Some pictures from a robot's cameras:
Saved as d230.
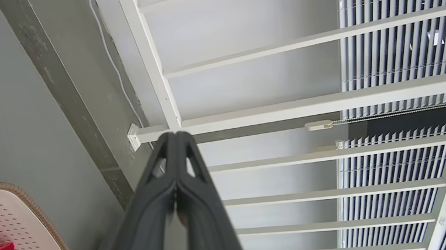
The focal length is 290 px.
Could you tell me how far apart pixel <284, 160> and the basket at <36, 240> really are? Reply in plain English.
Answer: Just about 771mm.
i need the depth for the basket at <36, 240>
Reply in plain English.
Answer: About 435mm.
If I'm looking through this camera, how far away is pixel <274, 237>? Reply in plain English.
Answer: Pixel <274, 237> sits about 1339mm away.
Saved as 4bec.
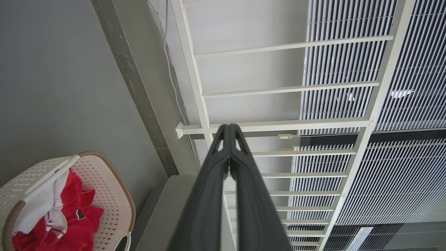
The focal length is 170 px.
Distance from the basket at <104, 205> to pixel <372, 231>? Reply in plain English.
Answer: Around 1991mm, point to point.
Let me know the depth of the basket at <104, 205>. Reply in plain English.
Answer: Looks like 482mm.
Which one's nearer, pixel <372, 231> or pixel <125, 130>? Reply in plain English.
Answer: pixel <125, 130>
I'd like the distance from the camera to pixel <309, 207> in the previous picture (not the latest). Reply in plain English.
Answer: I'd estimate 1281mm.
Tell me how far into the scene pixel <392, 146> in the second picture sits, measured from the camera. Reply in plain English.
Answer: About 953mm.
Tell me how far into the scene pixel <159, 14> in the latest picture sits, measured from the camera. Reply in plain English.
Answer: 800mm, roughly.
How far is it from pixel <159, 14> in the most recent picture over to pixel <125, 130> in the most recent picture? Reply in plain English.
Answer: roughly 567mm
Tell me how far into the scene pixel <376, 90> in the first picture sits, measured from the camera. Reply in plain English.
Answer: Looks like 868mm.
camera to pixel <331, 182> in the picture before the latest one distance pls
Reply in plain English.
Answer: It's 1253mm away.
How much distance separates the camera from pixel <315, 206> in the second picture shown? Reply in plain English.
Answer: 1199mm.
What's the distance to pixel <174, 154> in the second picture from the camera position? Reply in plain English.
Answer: The depth is 899mm.
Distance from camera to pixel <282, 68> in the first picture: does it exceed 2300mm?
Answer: no
